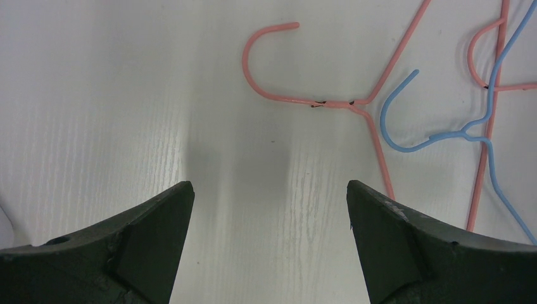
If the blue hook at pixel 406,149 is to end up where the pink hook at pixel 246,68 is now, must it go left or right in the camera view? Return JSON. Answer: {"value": "left"}
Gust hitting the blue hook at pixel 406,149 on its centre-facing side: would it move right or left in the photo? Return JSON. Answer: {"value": "right"}
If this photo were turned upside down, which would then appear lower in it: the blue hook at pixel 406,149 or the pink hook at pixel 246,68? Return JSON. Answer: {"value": "the pink hook"}
